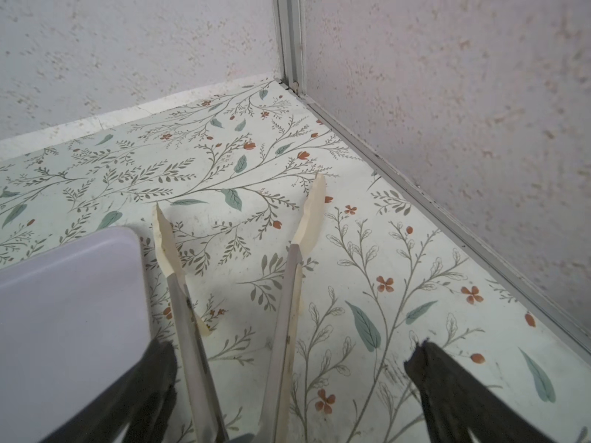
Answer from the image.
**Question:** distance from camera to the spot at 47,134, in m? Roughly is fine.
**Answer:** about 0.39 metres

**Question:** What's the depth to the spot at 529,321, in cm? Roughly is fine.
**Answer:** about 17 centimetres

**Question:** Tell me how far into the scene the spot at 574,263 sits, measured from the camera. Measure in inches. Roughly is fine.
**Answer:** about 8 inches

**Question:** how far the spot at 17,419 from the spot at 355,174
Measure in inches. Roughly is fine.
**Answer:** about 12 inches

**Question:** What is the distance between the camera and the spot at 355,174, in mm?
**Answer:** about 271 millimetres

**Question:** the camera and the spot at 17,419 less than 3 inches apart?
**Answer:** no

